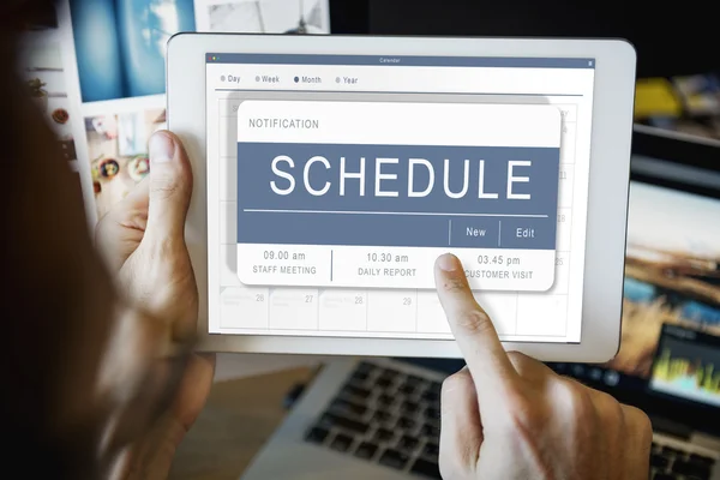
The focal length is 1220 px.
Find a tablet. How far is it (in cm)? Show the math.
Position in the image: (405, 189)
Edge pixels: (196, 181), (624, 199)
Size in the image = √((624 − 196)² + (199 − 181)²) = 428 px
True size ≈ 22.2 cm
Distance from the camera = focal length × true size / size in the image = 1220 × 22.2 / 428 = 63.3 cm
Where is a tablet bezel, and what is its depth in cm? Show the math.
Position in the image: (599, 185)
Edge pixels: (171, 127), (624, 207)
Size in the image = √((624 − 171)² + (207 − 127)²) = 460 px
True size ≈ 23.9 cm
Distance from the camera = focal length × true size / size in the image = 1220 × 23.9 / 460 = 63.4 cm
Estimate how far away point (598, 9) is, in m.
0.674
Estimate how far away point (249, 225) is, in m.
0.637
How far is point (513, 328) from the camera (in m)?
0.644
